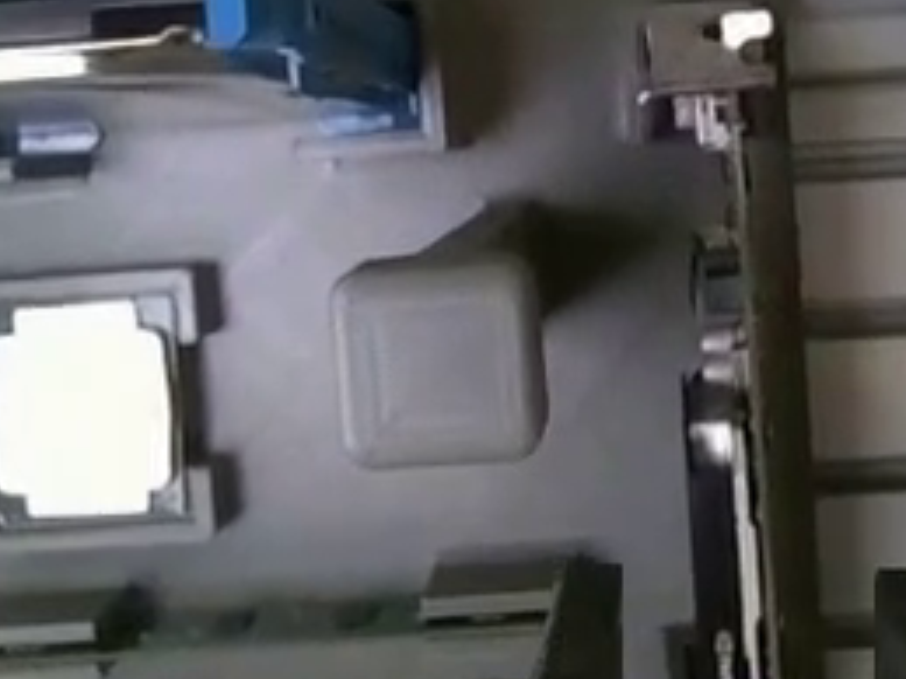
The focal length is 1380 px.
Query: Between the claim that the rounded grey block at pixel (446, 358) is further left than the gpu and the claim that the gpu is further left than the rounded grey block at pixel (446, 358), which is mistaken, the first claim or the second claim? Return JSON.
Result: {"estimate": "the second claim"}
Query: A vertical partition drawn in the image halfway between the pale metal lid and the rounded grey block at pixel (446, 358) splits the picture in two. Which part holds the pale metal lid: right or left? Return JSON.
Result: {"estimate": "left"}
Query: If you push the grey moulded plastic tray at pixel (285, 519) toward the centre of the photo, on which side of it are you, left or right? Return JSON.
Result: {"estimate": "left"}
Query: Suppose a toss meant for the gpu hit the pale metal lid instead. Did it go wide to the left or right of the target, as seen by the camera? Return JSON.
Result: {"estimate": "left"}
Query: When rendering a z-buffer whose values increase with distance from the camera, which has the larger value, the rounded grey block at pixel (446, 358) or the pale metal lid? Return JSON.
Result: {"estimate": "the pale metal lid"}
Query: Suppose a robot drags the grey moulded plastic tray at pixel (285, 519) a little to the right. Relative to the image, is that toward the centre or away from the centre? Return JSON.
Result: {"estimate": "toward the centre"}
